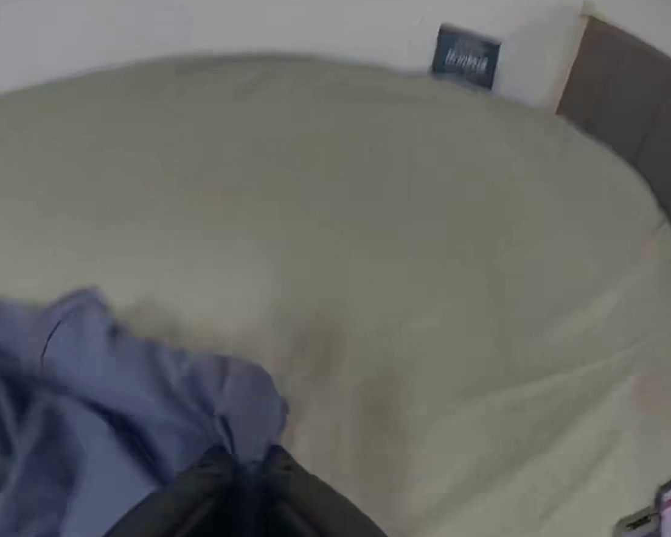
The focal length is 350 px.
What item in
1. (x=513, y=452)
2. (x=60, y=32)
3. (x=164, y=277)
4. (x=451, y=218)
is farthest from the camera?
(x=60, y=32)

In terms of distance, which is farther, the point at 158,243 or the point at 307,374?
the point at 158,243

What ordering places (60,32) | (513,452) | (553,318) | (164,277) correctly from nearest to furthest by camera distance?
(513,452) → (164,277) → (553,318) → (60,32)

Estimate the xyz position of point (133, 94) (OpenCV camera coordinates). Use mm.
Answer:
(-325, -311, 476)

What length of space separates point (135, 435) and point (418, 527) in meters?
0.172

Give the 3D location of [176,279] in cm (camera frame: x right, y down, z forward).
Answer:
(-11.7, 0.7, 23.6)

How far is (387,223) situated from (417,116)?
282 mm

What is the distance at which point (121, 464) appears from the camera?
136 millimetres

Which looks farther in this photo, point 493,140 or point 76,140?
point 493,140

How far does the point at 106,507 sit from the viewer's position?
122 mm

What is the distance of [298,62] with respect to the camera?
2.164 ft

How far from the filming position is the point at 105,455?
13.8 cm

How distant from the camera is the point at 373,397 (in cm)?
20.7

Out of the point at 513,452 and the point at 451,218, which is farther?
the point at 451,218

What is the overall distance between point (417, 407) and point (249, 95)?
0.480 meters

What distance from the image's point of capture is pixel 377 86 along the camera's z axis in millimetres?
588

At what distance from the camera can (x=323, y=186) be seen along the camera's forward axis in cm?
33.6

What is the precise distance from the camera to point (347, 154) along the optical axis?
1.264 feet

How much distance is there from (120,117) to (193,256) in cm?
32.6

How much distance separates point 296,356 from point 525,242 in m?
0.267

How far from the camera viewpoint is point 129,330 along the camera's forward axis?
201 millimetres

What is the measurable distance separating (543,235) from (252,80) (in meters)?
0.500

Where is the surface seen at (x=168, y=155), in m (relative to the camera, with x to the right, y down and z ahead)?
(-0.180, -0.131, 0.343)
